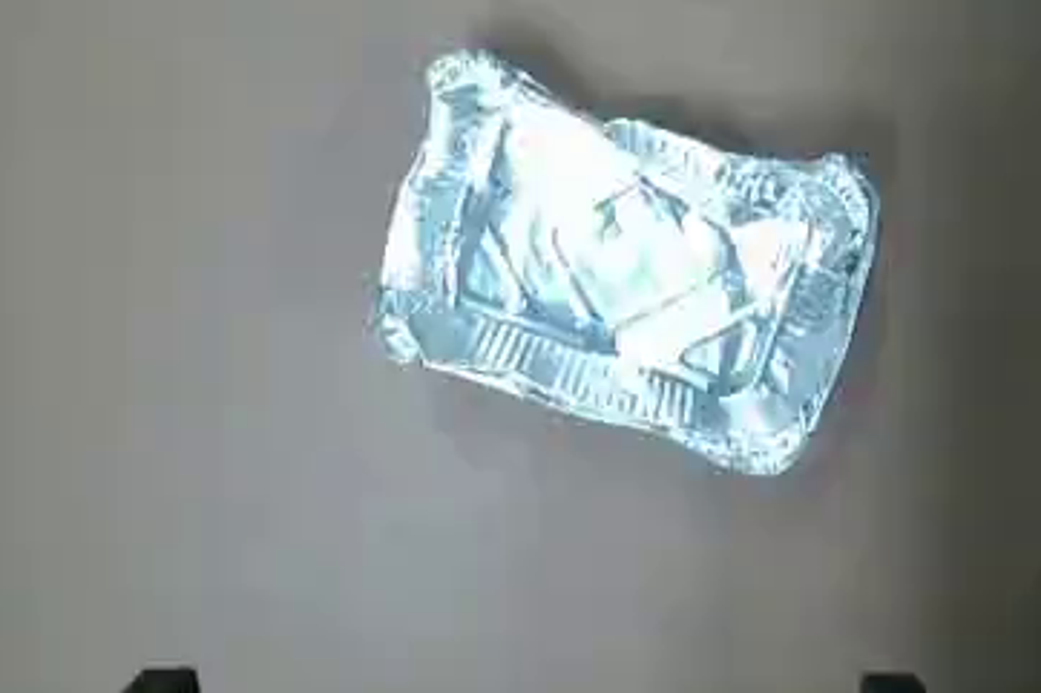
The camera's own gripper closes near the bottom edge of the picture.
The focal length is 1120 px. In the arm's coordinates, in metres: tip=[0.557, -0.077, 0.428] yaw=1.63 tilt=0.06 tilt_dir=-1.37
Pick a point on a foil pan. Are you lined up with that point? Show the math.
Foil pan: at (628, 263)
Spot straight below the gripper: (640, 319)
Error right in the picture ≈ -0.006 m
Error up in the picture ≈ 0.028 m
Picture right, in the arm's axes = (cos(yaw), sin(yaw)) = (cos(1.63), sin(1.63)) = (-0.059, 0.998)
Picture up, in the arm's axes = (-sin(yaw), cos(yaw)) = (-0.998, -0.059)
Move = error right × picture right + error up × picture up = -0.006 × (-0.059, 0.998) + 0.028 × (-0.998, -0.059) = (-0.028, -0.008) m
Target = tip + move = (0.557, -0.077) + (-0.028, -0.008) = (0.529, -0.085) m
Length of the move = √((-0.028)² + (-0.008)²) = 0.029 m
Lined up (within 0.02 m)? 0.029 ≥ 0.02, so no
